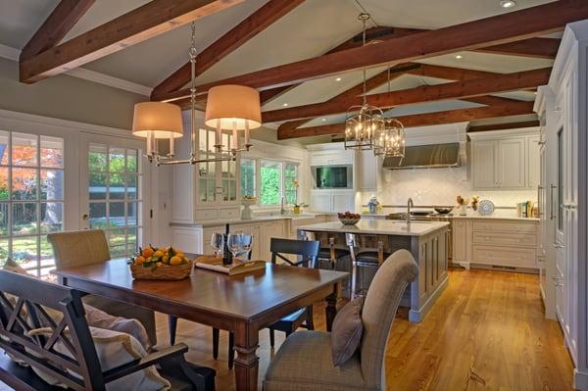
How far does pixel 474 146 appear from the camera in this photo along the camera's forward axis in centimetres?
654

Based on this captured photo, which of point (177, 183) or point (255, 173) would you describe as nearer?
point (177, 183)

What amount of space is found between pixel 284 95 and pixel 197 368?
485 centimetres

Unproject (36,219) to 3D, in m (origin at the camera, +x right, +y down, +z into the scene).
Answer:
(-2.58, 0.24, 3.74)

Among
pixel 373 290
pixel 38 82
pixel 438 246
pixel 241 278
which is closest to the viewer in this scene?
pixel 373 290

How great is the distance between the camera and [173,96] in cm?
454

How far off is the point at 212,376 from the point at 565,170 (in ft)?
9.83

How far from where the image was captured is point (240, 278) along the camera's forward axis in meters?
2.23

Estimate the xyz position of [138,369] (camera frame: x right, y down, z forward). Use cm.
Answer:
(-56, 63, 134)

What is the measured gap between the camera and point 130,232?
4.68 m

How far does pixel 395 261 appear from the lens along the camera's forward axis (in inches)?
70.6

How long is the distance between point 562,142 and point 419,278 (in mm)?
1776

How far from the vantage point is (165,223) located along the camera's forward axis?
5066 millimetres

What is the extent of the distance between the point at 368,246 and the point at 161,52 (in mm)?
3143

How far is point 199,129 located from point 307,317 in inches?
134

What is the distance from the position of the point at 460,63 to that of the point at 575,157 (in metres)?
2.90

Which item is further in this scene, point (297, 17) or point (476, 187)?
point (476, 187)

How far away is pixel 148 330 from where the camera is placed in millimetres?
2586

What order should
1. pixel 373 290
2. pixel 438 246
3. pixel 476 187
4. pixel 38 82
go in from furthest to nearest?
1. pixel 476 187
2. pixel 438 246
3. pixel 38 82
4. pixel 373 290

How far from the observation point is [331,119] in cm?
766

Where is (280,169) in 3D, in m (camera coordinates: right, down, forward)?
(-0.27, -0.54, 7.54)

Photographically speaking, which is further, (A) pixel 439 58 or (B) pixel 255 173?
(B) pixel 255 173

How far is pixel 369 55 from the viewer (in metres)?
3.45
